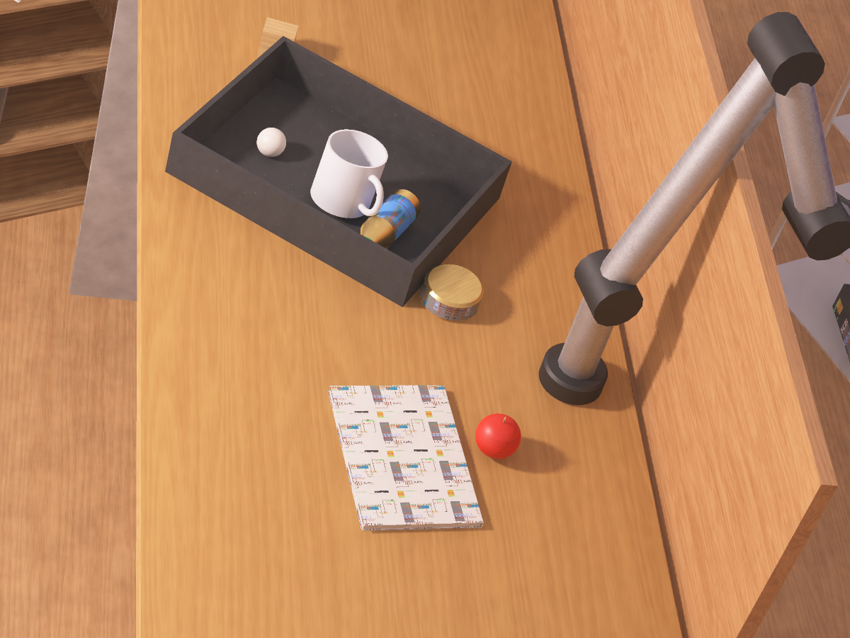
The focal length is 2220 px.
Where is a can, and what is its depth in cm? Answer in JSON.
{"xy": [452, 292], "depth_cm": 308.1}
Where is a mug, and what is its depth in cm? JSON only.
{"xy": [350, 175], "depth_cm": 311.1}
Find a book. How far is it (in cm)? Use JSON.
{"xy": [404, 458], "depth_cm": 287.8}
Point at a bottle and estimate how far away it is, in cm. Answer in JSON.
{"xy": [392, 218], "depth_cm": 313.4}
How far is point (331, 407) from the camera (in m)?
2.926
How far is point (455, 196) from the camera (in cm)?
327.2
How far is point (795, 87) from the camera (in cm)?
269.0
